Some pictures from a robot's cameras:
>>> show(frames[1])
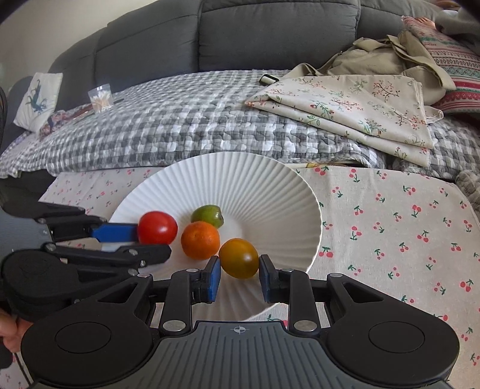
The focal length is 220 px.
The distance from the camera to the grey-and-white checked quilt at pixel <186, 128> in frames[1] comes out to 34.5 centimeters.
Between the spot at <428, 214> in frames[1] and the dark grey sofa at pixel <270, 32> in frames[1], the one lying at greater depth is the dark grey sofa at pixel <270, 32> in frames[1].
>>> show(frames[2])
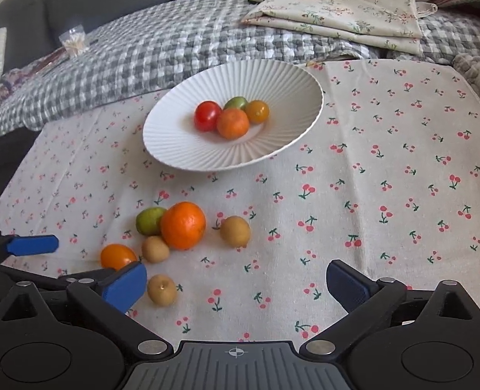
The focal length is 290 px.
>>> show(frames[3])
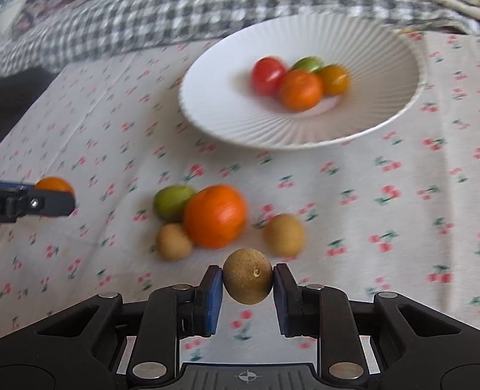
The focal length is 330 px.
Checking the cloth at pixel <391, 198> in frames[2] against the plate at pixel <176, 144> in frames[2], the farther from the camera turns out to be the plate.
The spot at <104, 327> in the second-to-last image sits 6.3 centimeters from the camera.
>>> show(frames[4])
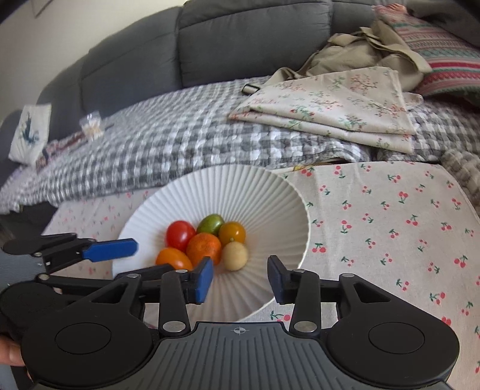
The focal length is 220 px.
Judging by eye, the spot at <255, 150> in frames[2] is 28.6 centimeters from the camera.
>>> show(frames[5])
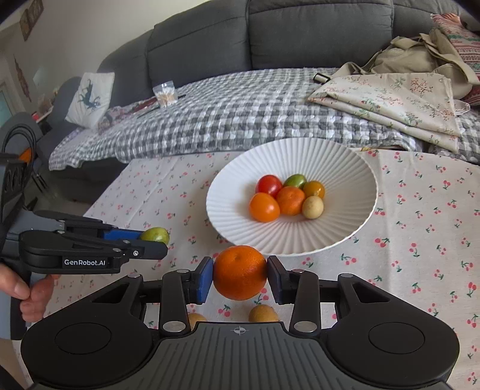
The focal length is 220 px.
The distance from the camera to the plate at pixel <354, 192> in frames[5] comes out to 24.5 centimeters.
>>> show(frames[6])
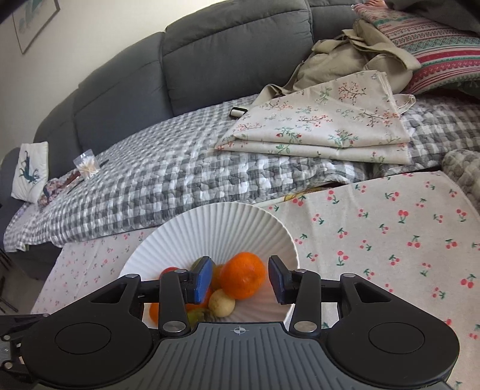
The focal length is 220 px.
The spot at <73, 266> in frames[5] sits 11.9 centimeters from the camera.
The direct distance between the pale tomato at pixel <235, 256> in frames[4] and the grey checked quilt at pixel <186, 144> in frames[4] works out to 23.9 centimeters.
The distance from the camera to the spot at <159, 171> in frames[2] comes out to 33.3 centimeters.
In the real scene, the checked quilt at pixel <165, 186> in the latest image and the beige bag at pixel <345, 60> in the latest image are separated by 47.8 centimeters, point to point.
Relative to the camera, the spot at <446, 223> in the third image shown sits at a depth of 19.2 centimeters.
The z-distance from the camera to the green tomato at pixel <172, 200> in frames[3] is 24.0 centimeters.
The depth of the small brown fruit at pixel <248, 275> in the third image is 13.2 centimeters.
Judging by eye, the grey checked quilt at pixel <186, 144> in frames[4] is 36.7 centimeters from the camera.
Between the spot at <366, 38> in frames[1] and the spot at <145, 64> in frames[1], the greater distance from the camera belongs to the spot at <145, 64> in frames[1].
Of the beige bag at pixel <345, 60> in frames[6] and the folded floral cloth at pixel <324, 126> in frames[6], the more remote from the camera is the beige bag.
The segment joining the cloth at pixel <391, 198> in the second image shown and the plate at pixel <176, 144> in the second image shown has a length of 23.7 centimeters.
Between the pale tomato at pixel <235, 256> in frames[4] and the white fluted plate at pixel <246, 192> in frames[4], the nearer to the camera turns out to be the pale tomato.
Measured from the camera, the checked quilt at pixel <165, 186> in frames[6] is 36.9 centimeters away.
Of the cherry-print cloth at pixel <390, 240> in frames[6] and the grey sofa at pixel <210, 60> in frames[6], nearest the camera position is the cherry-print cloth.
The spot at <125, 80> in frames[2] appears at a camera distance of 46.8 centimeters.
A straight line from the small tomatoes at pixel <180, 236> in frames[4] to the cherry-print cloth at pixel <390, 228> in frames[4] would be 23.0 centimeters long.
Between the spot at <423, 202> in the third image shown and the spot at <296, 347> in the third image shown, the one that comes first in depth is the spot at <296, 347> in the third image shown.
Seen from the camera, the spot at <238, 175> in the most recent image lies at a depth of 32.8 centimeters.
